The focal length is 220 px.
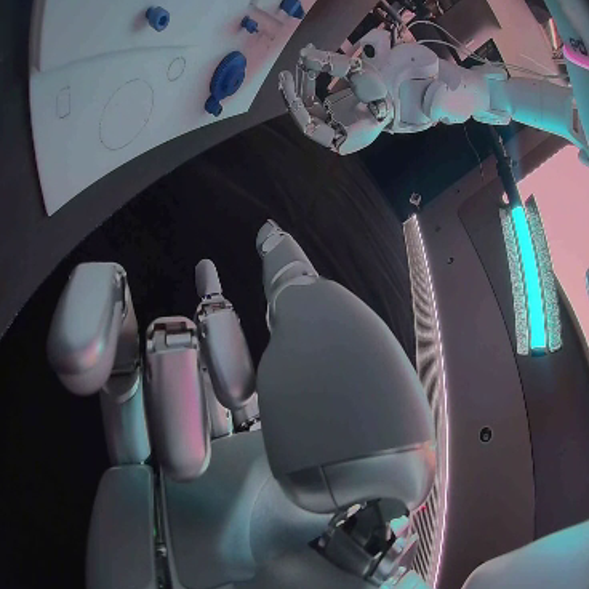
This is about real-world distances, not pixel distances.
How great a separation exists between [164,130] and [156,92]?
0.199 feet

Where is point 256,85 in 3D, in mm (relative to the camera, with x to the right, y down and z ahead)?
(-63, -324, 339)

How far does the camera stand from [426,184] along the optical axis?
2.663 metres

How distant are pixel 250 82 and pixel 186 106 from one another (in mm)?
159

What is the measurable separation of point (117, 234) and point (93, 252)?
1.64 inches

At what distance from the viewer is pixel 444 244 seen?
230.6 cm

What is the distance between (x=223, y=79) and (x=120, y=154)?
5.93 inches

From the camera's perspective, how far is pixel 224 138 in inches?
17.11

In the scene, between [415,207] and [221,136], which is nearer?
[221,136]

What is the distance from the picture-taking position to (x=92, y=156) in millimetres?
125

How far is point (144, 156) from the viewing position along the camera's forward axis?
9.10 inches

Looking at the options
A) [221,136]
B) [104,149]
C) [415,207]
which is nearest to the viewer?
[104,149]

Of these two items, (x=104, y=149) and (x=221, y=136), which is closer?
(x=104, y=149)

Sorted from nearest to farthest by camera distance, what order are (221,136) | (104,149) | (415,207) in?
(104,149), (221,136), (415,207)

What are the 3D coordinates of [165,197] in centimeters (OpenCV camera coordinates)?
(-21.3, -13.4, 30.7)

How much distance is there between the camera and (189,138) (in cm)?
30.9

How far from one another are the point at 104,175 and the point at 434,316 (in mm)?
2510

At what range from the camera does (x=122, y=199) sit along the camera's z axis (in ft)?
0.746

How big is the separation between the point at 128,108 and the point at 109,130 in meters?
0.025

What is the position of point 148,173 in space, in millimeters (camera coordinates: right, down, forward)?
(-217, -150, 258)

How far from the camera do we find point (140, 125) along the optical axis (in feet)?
0.533

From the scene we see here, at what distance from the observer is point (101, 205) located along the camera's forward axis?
0.629ft
